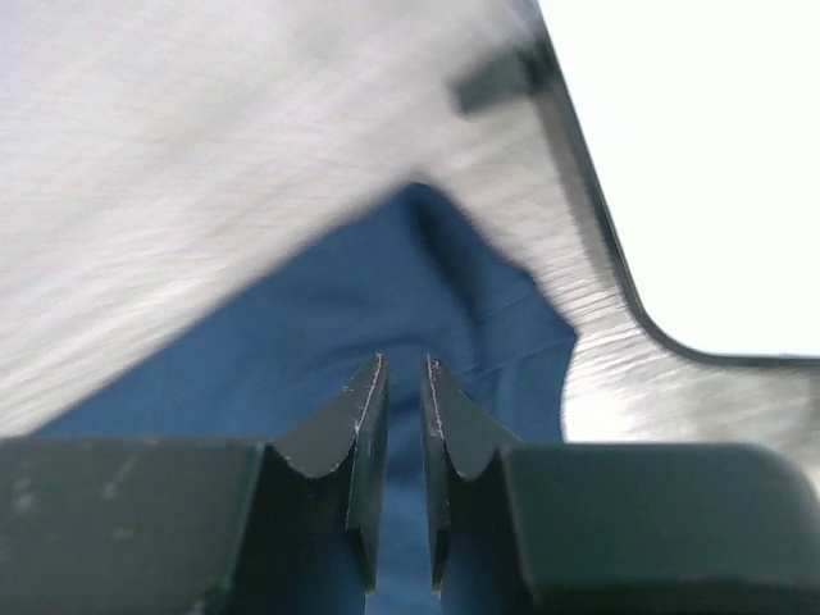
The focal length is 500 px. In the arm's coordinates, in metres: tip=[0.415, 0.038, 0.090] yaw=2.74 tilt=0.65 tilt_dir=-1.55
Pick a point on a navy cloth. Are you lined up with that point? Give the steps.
Navy cloth: at (405, 285)
Where the gripper would land if lowered straight down: (454, 302)
Error right in the picture ≈ -0.022 m
Error up in the picture ≈ 0.006 m
Picture right, in the arm's axes = (cos(yaw), sin(yaw)) = (cos(2.74), sin(2.74)) = (-0.920, 0.391)
Picture up, in the arm's axes = (-sin(yaw), cos(yaw)) = (-0.391, -0.920)
Move = error right · picture right + error up · picture up = -0.022 · (-0.920, 0.391) + 0.006 · (-0.391, -0.920) = (0.018, -0.014) m
Goal = tip + move = (0.415, 0.038) + (0.018, -0.014) = (0.433, 0.024) m
Length of the move = √(0.018² + (-0.014)²) = 0.023 m
Lined up (within 0.02 m)? 0.023 ≥ 0.02, so no
